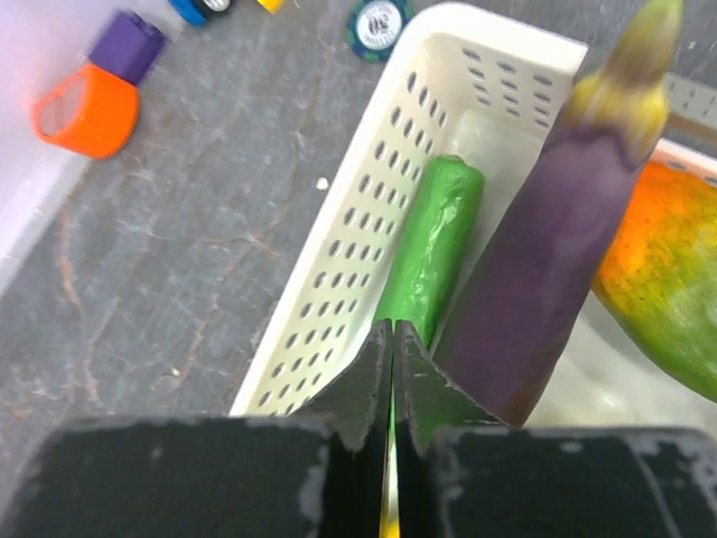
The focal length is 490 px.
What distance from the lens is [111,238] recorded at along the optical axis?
34.6cm

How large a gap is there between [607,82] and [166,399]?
0.310 metres

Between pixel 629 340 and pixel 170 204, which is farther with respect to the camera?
pixel 170 204

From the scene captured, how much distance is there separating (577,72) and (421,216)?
0.098 m

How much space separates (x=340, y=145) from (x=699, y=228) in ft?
0.612

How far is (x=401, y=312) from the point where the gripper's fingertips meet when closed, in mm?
90

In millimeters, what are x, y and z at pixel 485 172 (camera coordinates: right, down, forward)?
(66, -50, 246)

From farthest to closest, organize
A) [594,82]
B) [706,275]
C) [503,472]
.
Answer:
[706,275] → [594,82] → [503,472]

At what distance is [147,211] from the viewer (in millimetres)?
334

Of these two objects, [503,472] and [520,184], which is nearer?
[503,472]

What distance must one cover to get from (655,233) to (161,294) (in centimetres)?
28.8

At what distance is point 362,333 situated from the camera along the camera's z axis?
0.263 metres

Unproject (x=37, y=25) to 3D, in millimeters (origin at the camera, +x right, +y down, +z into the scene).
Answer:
(-188, -144, 302)

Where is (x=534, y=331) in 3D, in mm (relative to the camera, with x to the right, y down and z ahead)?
(58, 20, 154)

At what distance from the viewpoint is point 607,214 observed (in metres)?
0.140

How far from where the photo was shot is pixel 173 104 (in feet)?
1.070

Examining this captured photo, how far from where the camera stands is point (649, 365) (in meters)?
0.217

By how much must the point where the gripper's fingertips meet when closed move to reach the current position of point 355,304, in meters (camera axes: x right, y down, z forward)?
(-0.012, -0.001, 0.097)

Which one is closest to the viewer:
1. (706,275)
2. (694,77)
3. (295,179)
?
(706,275)

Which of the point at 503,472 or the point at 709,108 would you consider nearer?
the point at 503,472

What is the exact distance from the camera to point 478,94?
21.5 centimetres

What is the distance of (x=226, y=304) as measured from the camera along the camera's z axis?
310 mm

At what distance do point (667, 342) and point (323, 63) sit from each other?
0.230 metres

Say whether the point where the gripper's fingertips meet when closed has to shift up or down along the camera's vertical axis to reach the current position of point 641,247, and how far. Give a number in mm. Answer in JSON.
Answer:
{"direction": "up", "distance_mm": 27}

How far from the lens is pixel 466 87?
0.700ft

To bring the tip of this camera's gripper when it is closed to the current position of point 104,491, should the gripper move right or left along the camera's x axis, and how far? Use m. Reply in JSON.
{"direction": "left", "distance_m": 0.027}

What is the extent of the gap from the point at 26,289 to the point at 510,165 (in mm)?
355
